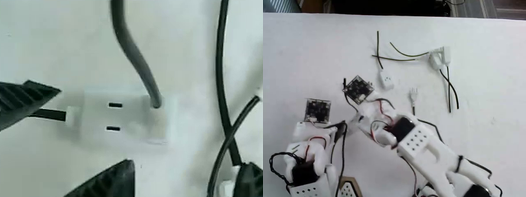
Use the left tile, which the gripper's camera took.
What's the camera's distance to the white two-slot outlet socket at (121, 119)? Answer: 21.2 cm
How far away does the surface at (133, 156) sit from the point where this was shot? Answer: 20.8 cm
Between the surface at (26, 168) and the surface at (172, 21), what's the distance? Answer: 11.2 cm
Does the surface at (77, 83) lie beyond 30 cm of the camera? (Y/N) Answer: N
